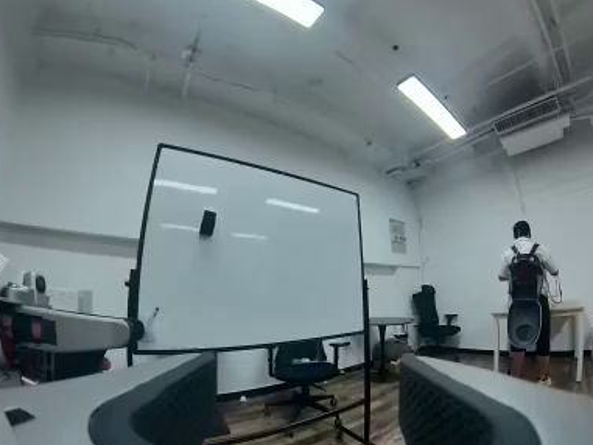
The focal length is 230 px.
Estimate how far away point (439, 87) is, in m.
2.50
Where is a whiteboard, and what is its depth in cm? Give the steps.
Pixel: (249, 257)
Opposite edges: (246, 162), (246, 349)
Size in the image = 349 - 162 = 187 px
True size ≈ 92.1 cm
Depth = focal length × true size / size in the image = 230 × 92.1 / 187 = 113.3 cm
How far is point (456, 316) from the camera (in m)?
3.56
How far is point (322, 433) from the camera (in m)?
1.55
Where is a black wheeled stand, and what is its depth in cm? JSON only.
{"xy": [366, 420], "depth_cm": 131.3}
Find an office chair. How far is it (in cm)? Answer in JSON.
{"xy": [304, 366], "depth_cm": 196.0}
